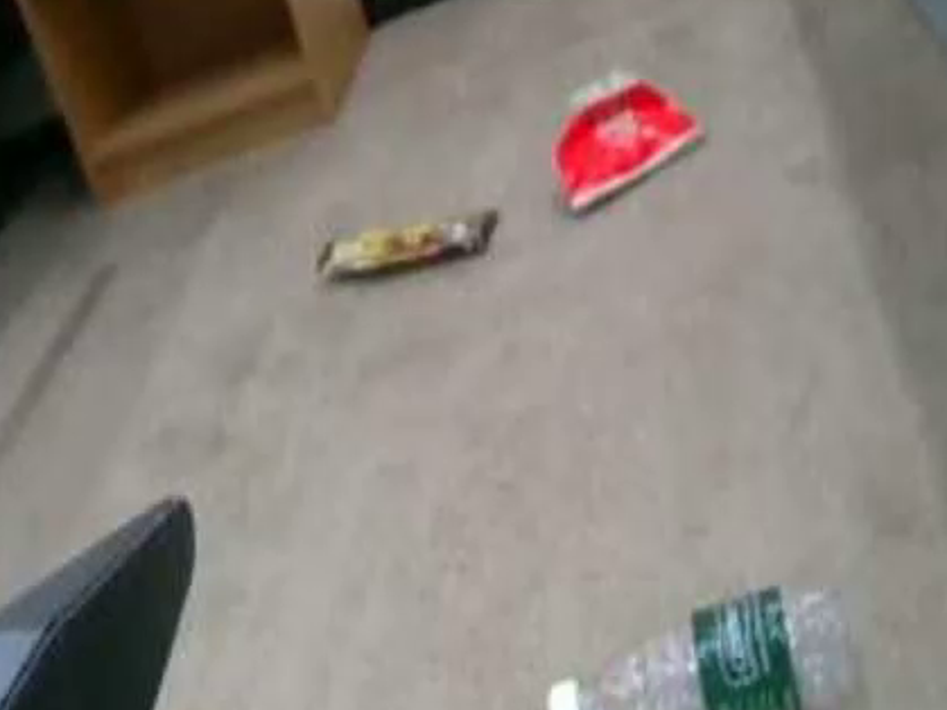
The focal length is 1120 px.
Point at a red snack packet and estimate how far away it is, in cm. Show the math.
Location: (631, 130)
Opposite edges: (559, 165), (670, 99)
Size in the image = sqrt((670 - 559)^2 + (165 - 99)^2) = 129 px
Actual size ≈ 14.1 cm
Depth = focal length * actual size / size in the image = 1120 * 14.1 / 129 = 122.4 cm
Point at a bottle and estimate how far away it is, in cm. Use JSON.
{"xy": [758, 665], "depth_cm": 62.4}
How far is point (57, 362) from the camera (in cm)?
136.4
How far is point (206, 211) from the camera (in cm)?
156.2
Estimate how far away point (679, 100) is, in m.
1.316
